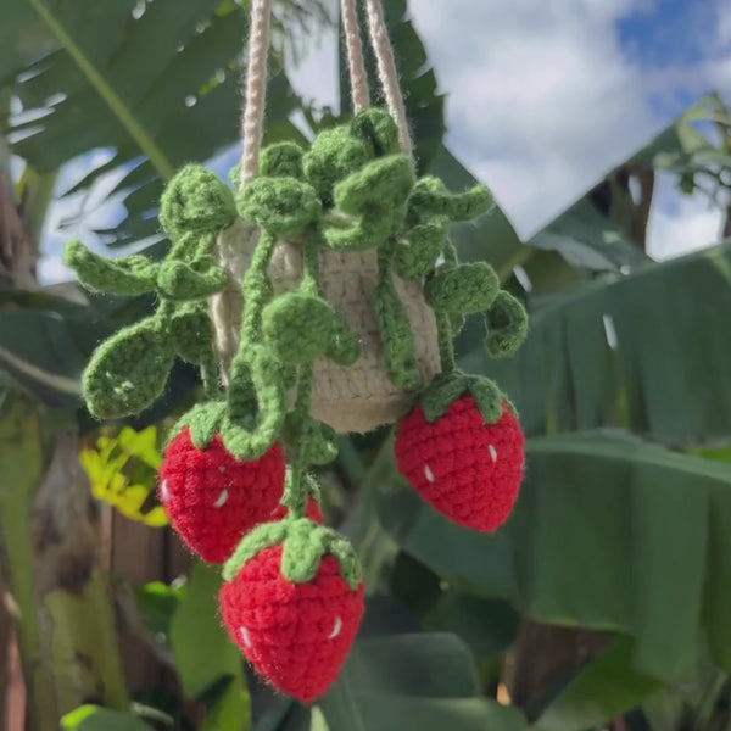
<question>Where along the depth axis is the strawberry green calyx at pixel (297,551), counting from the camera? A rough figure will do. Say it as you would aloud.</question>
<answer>thirty-eight centimetres</answer>
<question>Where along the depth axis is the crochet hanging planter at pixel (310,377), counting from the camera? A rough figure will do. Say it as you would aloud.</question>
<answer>forty-one centimetres</answer>
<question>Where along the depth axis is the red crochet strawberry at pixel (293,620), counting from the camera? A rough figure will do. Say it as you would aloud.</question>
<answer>thirty-eight centimetres</answer>
